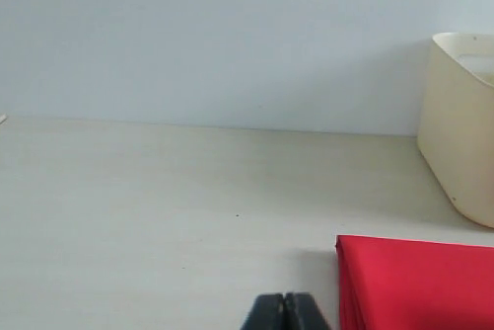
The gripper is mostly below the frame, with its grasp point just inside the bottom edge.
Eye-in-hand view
(1) How far should you strafe to line up with the red cloth at 446,322 in centimetres? No need to be exact.
Solution: Right by 12 cm.
(2) Along the gripper's forward direction, how far do the fingertips have left to the red cloth at 446,322 in centimetres? No need to be exact.
Solution: Approximately 19 cm.
